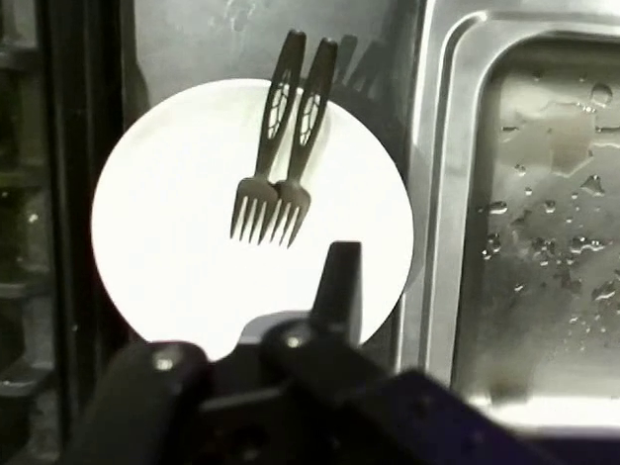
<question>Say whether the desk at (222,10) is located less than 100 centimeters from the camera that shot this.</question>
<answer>Yes</answer>
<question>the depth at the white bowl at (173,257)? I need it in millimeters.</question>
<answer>457 millimeters</answer>
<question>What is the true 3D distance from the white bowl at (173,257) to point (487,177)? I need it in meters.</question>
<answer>0.266 meters</answer>
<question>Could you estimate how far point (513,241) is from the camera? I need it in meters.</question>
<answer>0.601 meters</answer>
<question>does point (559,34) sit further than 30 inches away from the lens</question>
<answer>No</answer>
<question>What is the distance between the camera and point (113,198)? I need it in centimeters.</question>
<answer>41.8 centimeters</answer>
